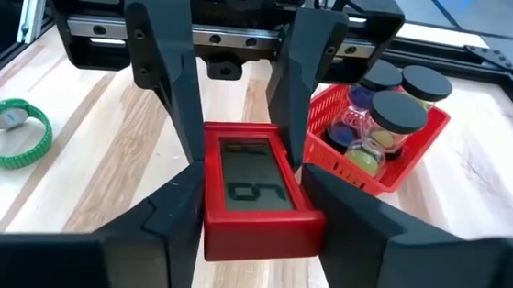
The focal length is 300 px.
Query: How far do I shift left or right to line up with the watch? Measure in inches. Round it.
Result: 9 inches left
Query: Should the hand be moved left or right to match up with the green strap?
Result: Left
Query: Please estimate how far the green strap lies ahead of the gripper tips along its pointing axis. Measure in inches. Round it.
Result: About 6 inches
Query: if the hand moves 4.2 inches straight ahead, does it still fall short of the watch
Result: Yes
